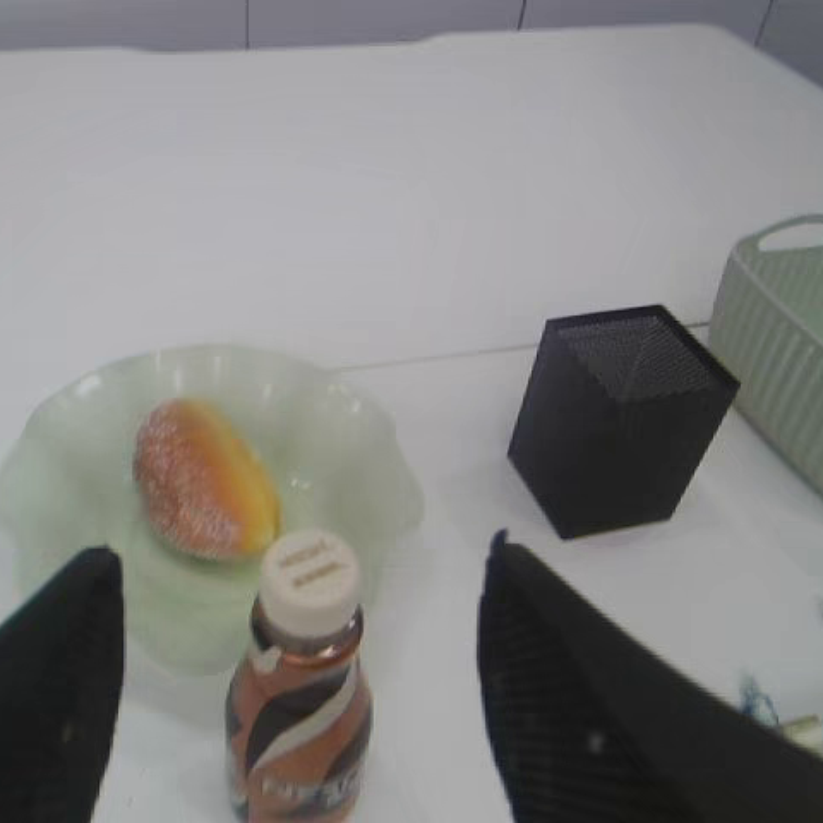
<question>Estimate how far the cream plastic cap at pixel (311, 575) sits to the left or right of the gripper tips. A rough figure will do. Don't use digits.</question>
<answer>four millimetres right</answer>
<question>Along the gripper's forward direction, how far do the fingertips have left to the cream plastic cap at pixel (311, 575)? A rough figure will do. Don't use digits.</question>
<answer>one hundred twenty millimetres</answer>
